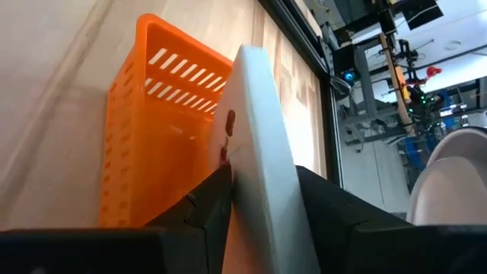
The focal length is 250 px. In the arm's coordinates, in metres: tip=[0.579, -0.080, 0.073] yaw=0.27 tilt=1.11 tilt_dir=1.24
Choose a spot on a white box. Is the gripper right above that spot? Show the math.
White box: at (262, 144)
Spot straight below the gripper: (165, 201)
Error right in the image: about -0.022 m (measured parallel to the ground, though from here the point appears right of the landing spot)
Error up in the image: about 0.003 m
Image right, in the arm's axes = (cos(yaw), sin(yaw)) = (cos(0.27), sin(0.27)) = (0.964, 0.267)
Image up, in the arm's axes = (-sin(yaw), cos(yaw)) = (-0.267, 0.964)
Move = error right * image right + error up * image up = -0.022 * (0.964, 0.267) + 0.003 * (-0.267, 0.964) = (-0.022, -0.003) m
Goal = tip + move = (0.579, -0.080) + (-0.022, -0.003) = (0.557, -0.083) m
Distance to move = sqrt((-0.022)^2 + (-0.003)^2) = 0.022 m
Lined up (within 0.02 m)? 0.022 >= 0.02, so no
